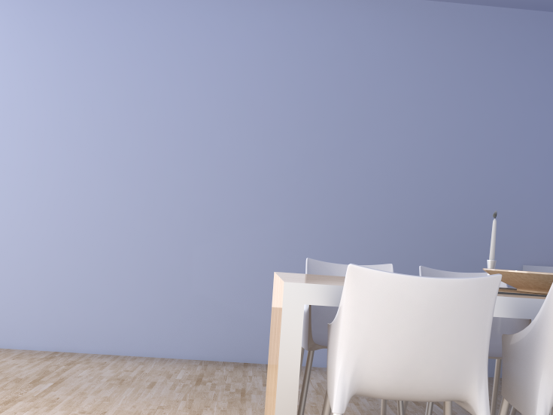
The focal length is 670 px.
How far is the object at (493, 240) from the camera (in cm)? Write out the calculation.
Endpoints: (493, 212), (492, 268)
Real span ≈ 25.2 cm
Apparent span = sqrt((493 - 492)^2 + (268 - 212)^2) = 56 px
Depth = focal length * real span / apparent span = 670 * 25.2 / 56 = 301.5 cm
